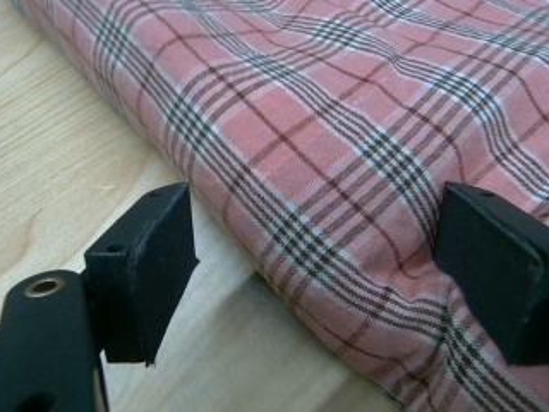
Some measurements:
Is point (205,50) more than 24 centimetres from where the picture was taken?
no
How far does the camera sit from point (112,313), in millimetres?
It's 72 millimetres away.
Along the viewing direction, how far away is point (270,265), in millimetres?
104 millimetres, roughly.
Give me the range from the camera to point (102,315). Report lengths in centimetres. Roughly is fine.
The depth is 7 centimetres.
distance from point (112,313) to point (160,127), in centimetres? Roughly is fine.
Somewhere around 7 centimetres.
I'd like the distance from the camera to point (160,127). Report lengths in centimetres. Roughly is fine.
About 13 centimetres from the camera.
